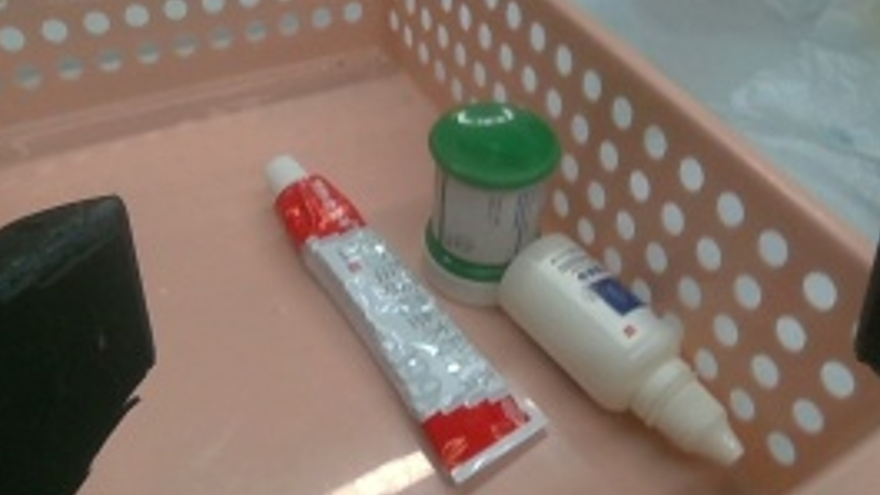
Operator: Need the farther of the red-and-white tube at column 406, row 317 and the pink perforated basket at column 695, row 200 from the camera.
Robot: The red-and-white tube
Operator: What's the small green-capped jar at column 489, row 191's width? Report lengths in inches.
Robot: 1.2 inches
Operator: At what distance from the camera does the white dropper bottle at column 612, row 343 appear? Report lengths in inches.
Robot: 7.9 inches
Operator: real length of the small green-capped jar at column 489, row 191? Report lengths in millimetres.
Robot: 56 millimetres
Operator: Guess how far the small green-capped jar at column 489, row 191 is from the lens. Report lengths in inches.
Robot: 8.1 inches
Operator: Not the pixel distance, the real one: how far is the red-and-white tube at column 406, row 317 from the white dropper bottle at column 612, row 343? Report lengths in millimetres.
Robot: 63 millimetres
